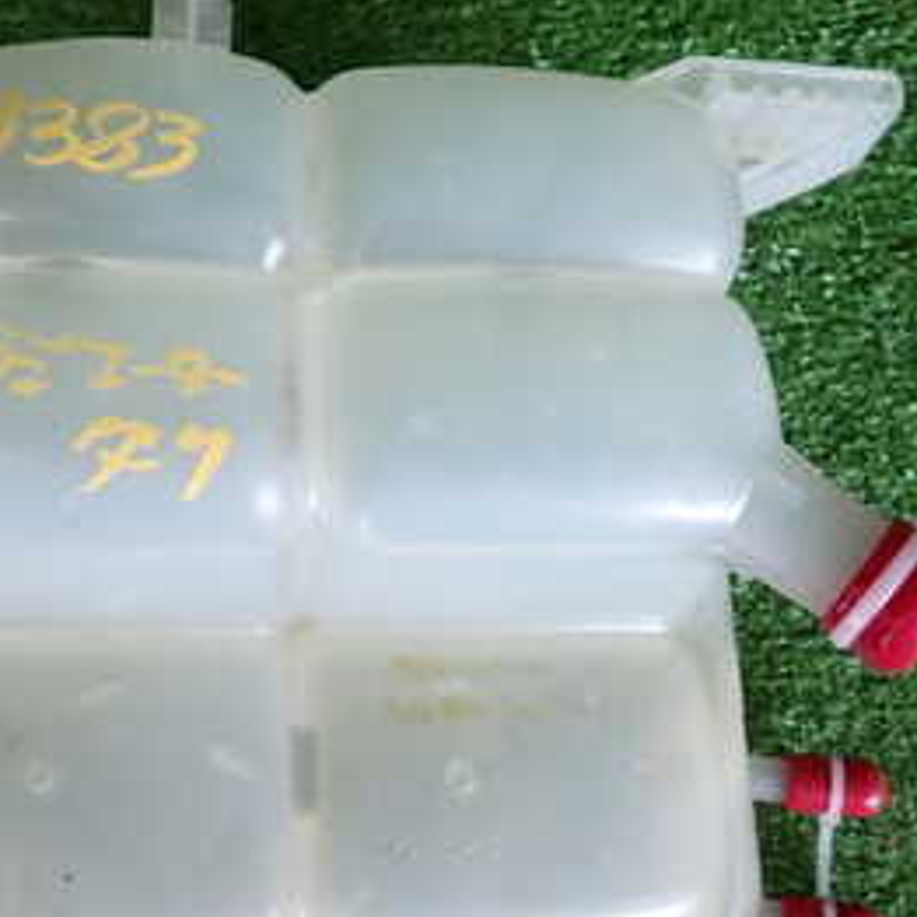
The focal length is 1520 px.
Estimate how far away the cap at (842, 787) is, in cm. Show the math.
Opposite edges: (781, 783), (891, 791)
True size ≈ 2.8 cm
Apparent size = √((891 - 781)² + (791 - 783)²) = 110 px
Depth = focal length · true size / apparent size = 1520 · 2.8 / 110 = 38.7 cm
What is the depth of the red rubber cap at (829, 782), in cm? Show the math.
Opposite edges: (782, 785), (891, 792)
True size ≈ 2.7 cm
Apparent size = √((891 - 782)² + (792 - 785)²) = 109 px
Depth = focal length · true size / apparent size = 1520 · 2.7 / 109 = 37.7 cm
